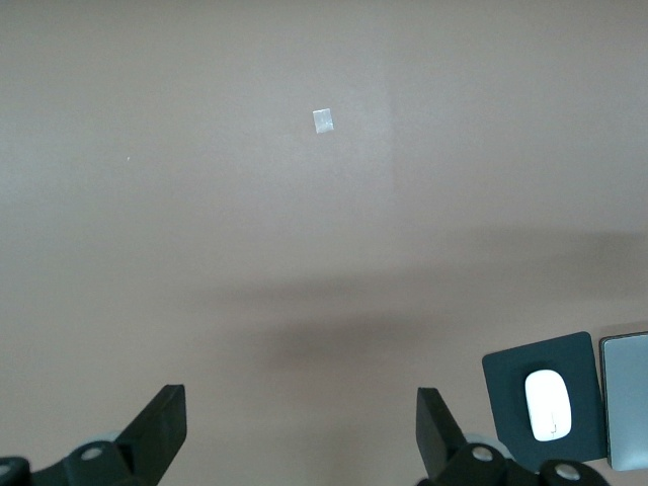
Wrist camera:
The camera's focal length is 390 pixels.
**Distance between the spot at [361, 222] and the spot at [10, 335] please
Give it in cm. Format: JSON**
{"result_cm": 55.9}

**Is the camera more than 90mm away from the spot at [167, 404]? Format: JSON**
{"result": true}

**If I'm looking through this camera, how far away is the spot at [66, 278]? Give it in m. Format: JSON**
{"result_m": 0.576}

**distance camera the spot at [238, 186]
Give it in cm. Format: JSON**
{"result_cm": 55.0}

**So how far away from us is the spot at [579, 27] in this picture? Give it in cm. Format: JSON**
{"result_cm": 50.7}

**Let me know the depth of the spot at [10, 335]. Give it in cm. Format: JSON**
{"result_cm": 59.3}

